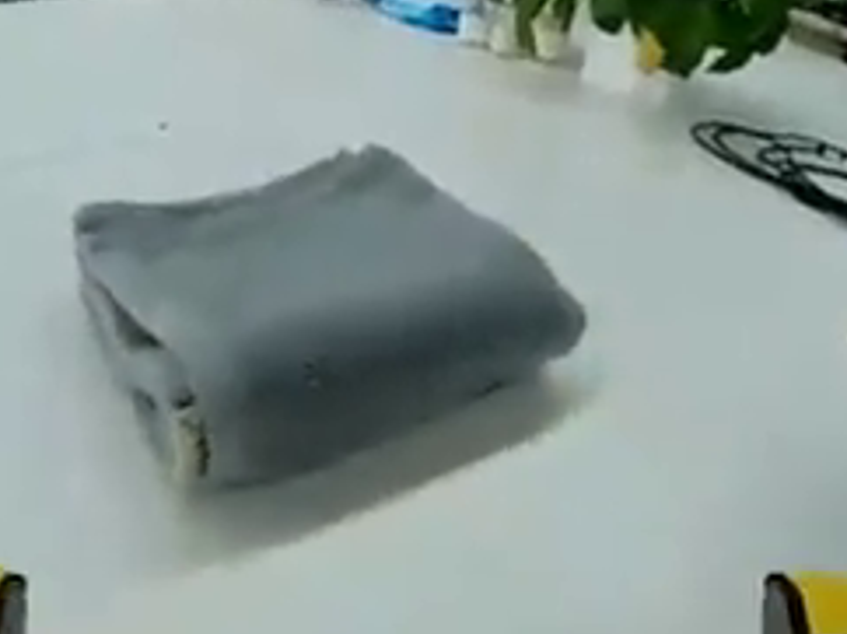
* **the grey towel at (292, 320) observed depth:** 262 millimeters
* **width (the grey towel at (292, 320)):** 184 millimeters
